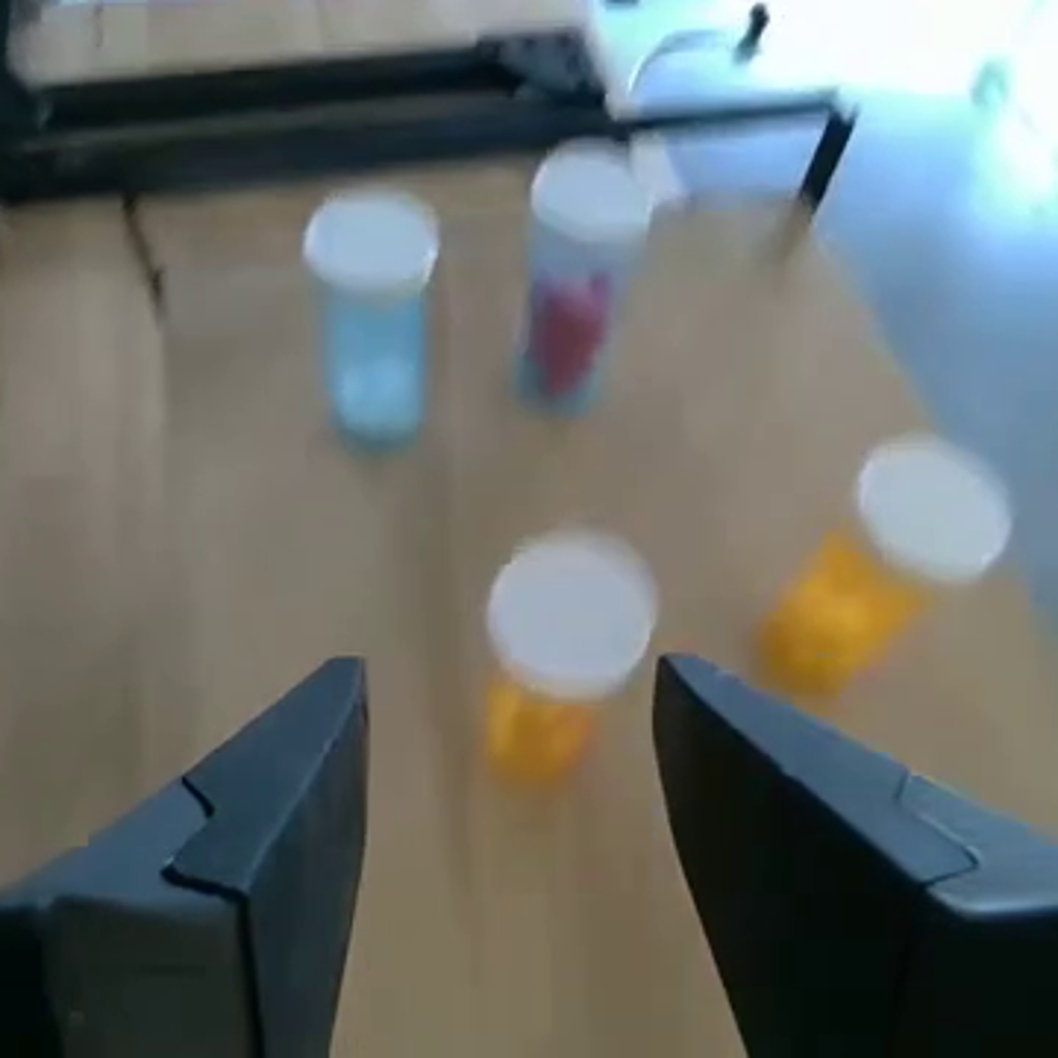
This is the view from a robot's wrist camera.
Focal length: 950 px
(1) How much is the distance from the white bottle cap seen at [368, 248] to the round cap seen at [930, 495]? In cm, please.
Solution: 11.4
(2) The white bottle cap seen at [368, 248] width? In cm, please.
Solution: 2.7
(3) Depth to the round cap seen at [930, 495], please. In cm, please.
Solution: 16.3
